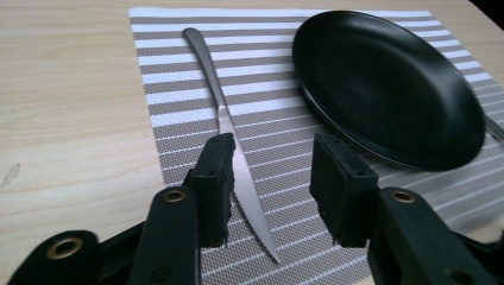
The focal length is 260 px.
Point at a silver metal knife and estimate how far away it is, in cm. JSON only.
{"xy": [245, 192], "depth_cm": 19.2}
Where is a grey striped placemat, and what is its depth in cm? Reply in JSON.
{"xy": [249, 35], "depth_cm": 28.6}
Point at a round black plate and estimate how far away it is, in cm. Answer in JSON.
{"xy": [388, 92], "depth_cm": 27.8}
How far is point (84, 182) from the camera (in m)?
0.17
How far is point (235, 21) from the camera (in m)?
0.29
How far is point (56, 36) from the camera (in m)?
0.23
